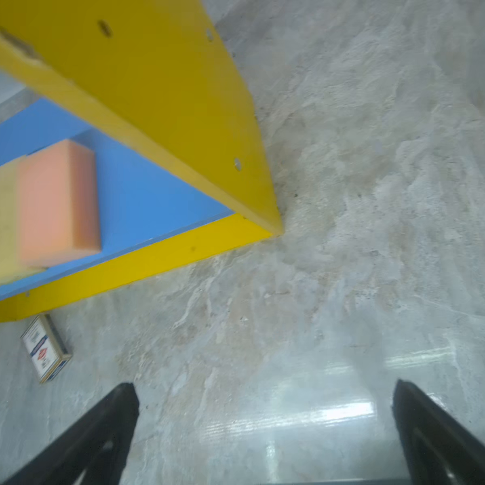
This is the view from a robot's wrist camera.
If the end effector travels 0.4 m straight along where it's pointed, does it stop short of the yellow sponge at (3,268)?
Answer:
no
My fingers vs the yellow sponge at (3,268): how far apart, left to right? (Unit: metres) Just the number. Use signs: + is right.
Answer:
-0.256
